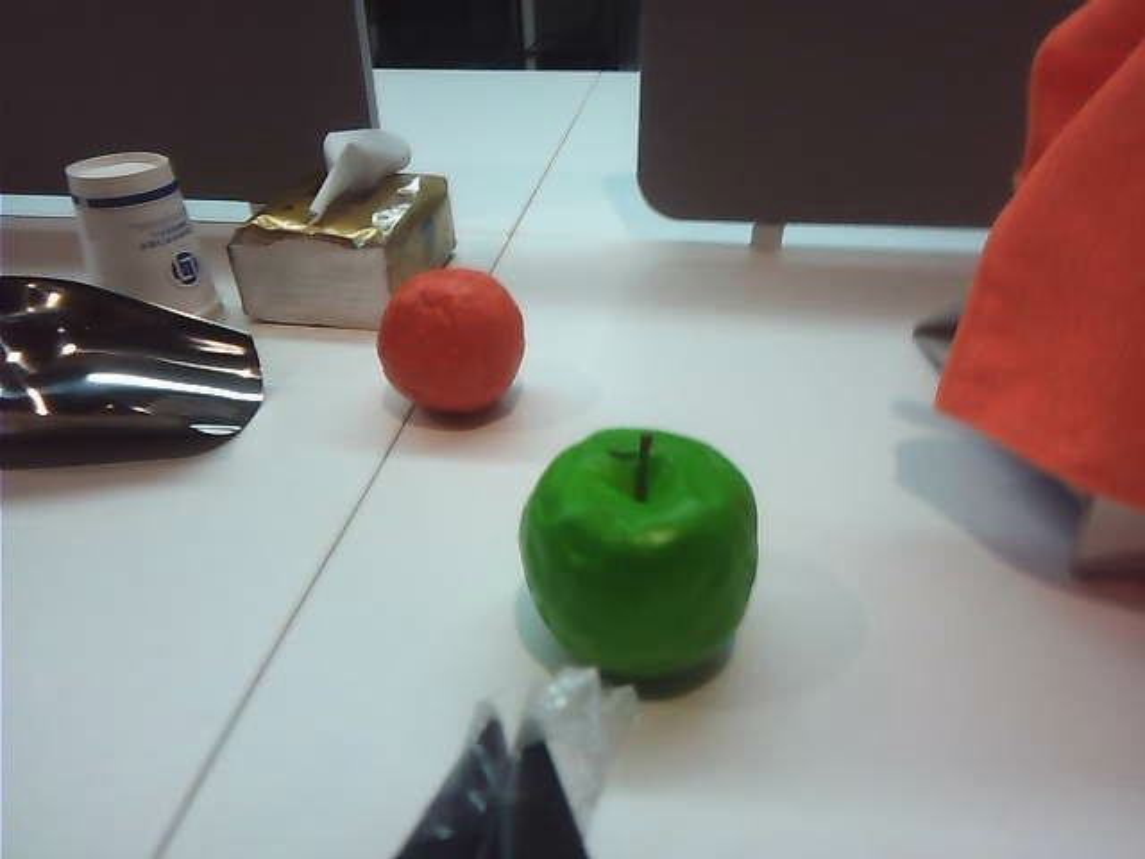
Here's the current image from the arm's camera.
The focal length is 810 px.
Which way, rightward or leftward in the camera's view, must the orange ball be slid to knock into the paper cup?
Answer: Leftward
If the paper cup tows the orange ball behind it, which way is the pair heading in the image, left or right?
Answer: Left
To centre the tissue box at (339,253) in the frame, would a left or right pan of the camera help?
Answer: Left
